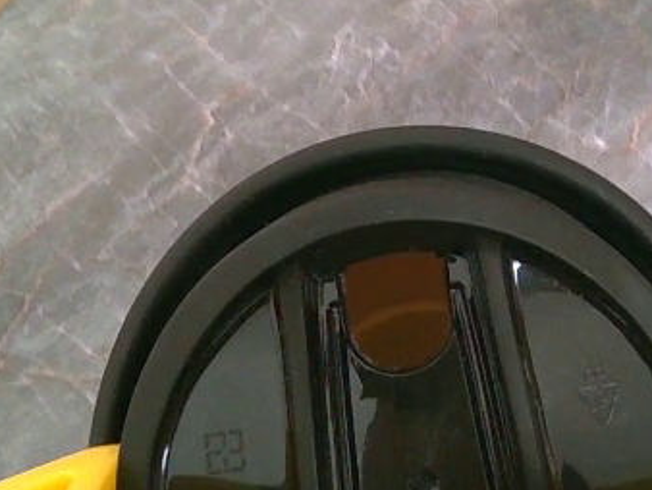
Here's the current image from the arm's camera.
Input: How far away from the viewer does pixel x=579, y=60 sit, in mm? Just the number.
Output: 220
Input: Estimate how far from the lens pixel x=627, y=122 is. (Unit: mm) Just the number.
Output: 214
Input: I wonder if pixel x=454, y=408 is further away from the camera than pixel x=217, y=76. Write 1 for yes and 0 for no.
Output: 0
Input: Tell me the distance between the camera and pixel x=139, y=164. (Unit: mm) Just the number.
Output: 239
Input: Not the pixel distance, the real one: how far is pixel x=217, y=76 from pixel x=579, y=60, in mm? Just the number.
Output: 112
Input: Is pixel x=608, y=174 less than 100 millimeters from the camera? Write 1 for yes and 0 for no.
Output: 0
Input: Determine whether pixel x=278, y=114 is located at a distance greater than 410 millimeters from the camera. Write 1 for yes and 0 for no.
Output: 0
